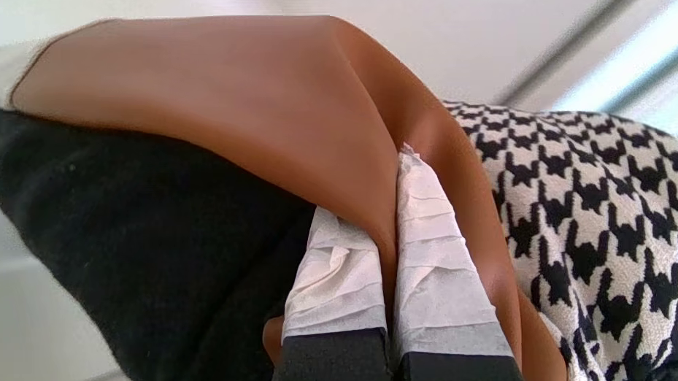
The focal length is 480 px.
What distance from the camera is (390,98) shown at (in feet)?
0.47

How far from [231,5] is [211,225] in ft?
2.30

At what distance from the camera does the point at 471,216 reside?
0.14 m

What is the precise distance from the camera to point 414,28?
2.182 feet

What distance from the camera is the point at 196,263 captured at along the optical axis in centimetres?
12.7

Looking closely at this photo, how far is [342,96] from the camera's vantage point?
129 mm

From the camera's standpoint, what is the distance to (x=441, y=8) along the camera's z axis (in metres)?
0.63

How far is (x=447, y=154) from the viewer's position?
5.64 inches

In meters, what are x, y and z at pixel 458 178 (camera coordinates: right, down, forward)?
(0.035, -0.003, 0.142)

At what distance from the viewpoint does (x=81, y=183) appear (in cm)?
13.7

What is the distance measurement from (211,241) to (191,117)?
34 mm

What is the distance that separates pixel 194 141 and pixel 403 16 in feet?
2.01

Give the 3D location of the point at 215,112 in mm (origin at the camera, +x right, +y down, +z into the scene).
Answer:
(-33, -21, 128)

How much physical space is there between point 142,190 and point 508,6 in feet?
1.74

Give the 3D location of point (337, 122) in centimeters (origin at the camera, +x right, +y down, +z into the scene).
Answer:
(0.0, -1.7, 12.4)

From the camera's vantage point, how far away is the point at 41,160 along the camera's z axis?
0.470 ft
